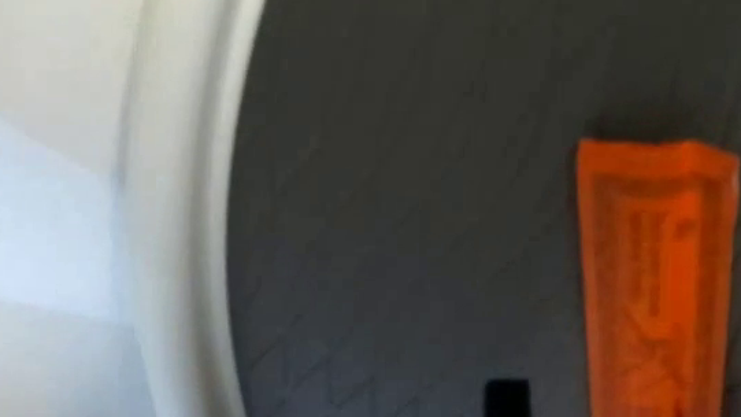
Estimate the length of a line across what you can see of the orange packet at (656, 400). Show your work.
True size: about 2.5 cm
Edges: (589, 400), (722, 400)
Size in the image = 722 - 589 = 133 px
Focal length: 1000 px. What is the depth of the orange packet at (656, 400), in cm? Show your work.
Distance = focal length * true size / size in the image = 1000 * 2.5 / 133 = 18.8 cm
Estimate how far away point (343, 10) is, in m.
0.16
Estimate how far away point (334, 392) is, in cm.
21.7
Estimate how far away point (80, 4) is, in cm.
18.9
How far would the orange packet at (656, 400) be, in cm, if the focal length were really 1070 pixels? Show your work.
Distance = focal length * true size / size in the image = 1070 * 2.5 / 133 = 20.1 cm
